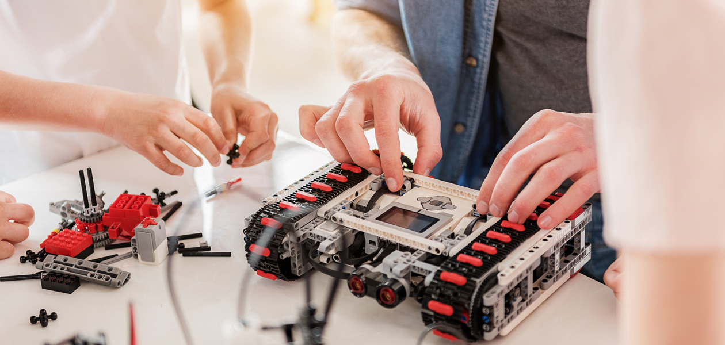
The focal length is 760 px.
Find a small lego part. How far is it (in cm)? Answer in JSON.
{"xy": [69, 244], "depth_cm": 73.1}
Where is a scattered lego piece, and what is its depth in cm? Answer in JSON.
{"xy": [207, 253], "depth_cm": 73.1}
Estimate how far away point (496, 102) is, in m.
1.005
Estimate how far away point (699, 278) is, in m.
0.380
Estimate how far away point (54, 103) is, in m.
0.791
